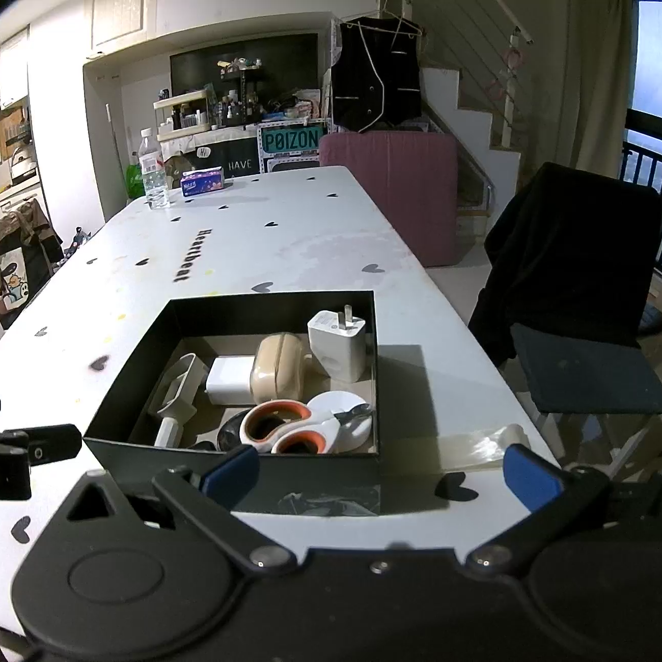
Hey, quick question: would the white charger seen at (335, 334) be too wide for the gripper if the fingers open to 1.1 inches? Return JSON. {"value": true}
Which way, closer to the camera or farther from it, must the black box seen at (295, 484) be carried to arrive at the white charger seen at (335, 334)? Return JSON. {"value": "farther"}
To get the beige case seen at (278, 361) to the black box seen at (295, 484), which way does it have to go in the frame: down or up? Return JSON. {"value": "down"}
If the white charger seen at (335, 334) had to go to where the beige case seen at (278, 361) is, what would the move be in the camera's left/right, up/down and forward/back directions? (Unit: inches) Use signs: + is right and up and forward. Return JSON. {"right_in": -1.6, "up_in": -0.8, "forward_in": -0.7}
